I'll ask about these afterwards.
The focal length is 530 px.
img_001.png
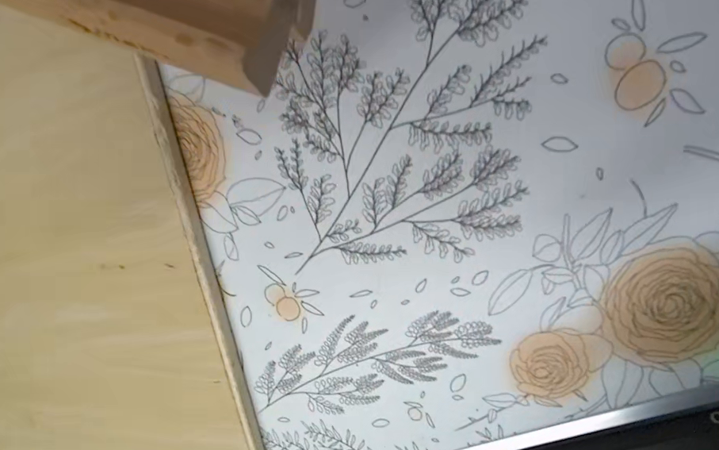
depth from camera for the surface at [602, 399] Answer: 195 millimetres.
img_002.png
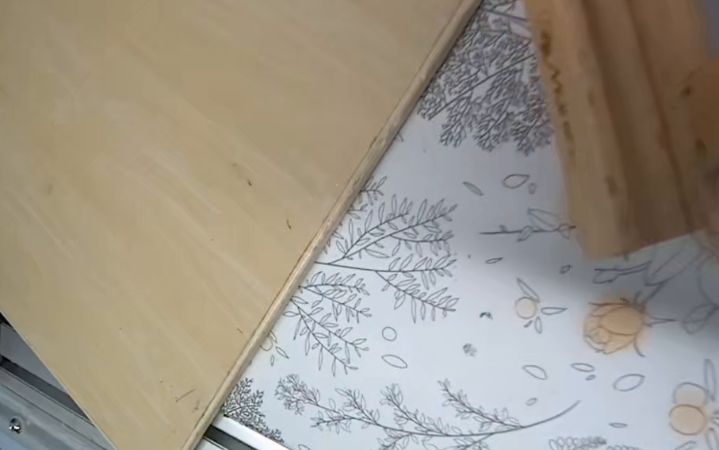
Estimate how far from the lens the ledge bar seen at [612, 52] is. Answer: 143 millimetres.
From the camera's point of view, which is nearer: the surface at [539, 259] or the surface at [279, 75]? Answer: The surface at [539, 259].
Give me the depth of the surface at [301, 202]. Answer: 231 millimetres.
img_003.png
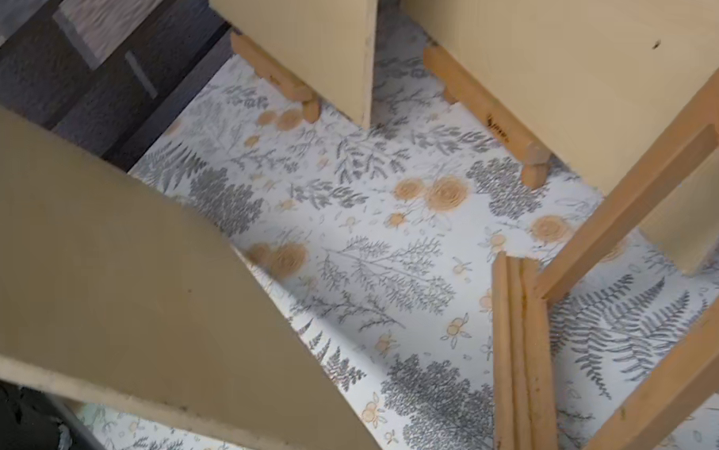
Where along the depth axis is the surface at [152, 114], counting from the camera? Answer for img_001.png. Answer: 207 millimetres.
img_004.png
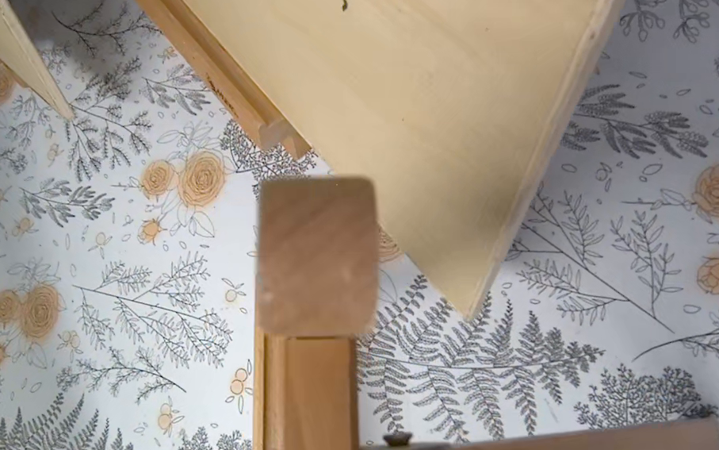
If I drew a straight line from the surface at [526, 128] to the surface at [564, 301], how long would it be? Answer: 147 millimetres.
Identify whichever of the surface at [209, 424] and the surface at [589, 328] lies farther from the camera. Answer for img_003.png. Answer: The surface at [589, 328].
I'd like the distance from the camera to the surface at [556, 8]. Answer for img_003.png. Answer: 452 millimetres.
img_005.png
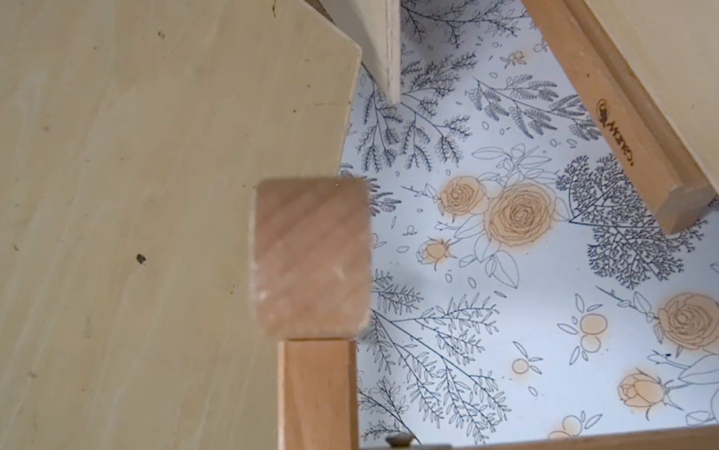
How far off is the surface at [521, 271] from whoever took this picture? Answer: 319 millimetres.
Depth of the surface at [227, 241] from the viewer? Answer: 241 millimetres.
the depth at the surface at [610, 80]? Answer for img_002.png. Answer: 143 millimetres.
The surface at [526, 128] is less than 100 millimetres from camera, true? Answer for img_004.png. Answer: Nope.
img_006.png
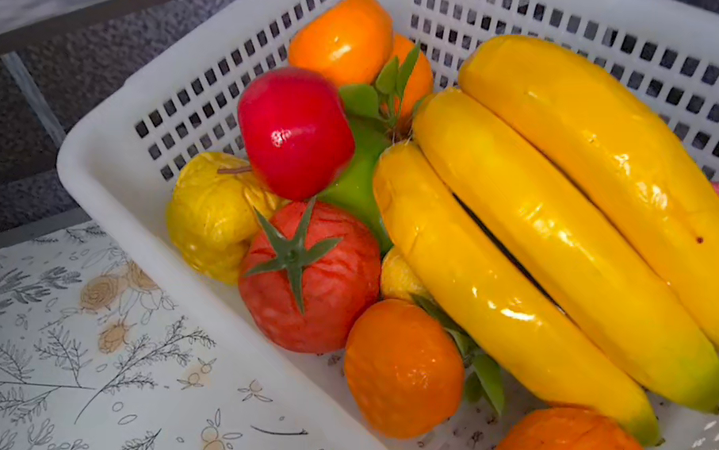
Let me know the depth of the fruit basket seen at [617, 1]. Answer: 308 millimetres.
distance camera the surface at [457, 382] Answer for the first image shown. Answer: 210 millimetres.
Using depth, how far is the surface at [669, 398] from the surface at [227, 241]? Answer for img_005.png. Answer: 220 millimetres.
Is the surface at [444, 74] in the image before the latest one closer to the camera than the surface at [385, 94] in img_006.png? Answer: Nope.
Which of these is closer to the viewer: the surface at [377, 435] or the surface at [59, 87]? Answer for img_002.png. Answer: The surface at [377, 435].
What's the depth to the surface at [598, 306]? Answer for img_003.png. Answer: 420 millimetres.
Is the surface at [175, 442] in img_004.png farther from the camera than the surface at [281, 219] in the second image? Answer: Yep.
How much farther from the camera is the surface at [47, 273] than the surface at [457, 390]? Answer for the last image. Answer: 131 millimetres.
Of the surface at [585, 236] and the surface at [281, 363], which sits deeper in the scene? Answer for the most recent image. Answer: The surface at [585, 236].
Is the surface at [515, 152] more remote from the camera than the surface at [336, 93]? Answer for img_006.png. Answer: Nope.
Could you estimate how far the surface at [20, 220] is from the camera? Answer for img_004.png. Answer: 440 millimetres.
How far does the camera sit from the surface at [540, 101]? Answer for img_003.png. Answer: 476 millimetres.
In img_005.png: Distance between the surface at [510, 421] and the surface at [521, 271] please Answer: 82 millimetres.
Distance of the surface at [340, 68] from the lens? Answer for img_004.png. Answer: 245 millimetres.
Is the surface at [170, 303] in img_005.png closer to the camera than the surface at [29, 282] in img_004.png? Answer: Yep.
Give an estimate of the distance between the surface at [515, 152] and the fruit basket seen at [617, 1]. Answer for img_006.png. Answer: 125 millimetres.
